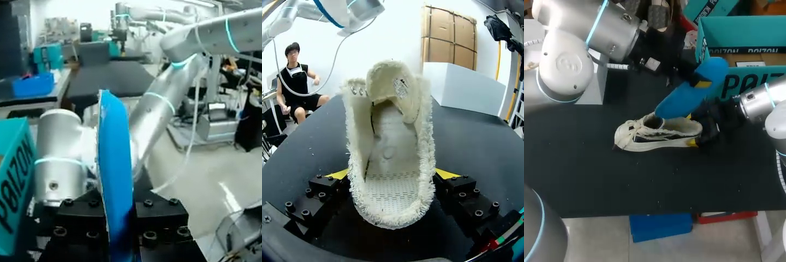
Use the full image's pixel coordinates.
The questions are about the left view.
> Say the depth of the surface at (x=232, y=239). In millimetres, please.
~781 mm
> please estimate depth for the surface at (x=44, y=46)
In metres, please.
~1.552 m
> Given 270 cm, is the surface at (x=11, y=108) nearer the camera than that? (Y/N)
Y
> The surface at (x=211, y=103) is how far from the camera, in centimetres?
~177.4 cm
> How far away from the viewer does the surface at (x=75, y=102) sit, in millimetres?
~1169 mm
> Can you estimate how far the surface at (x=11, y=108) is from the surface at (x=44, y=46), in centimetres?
~79.4 cm
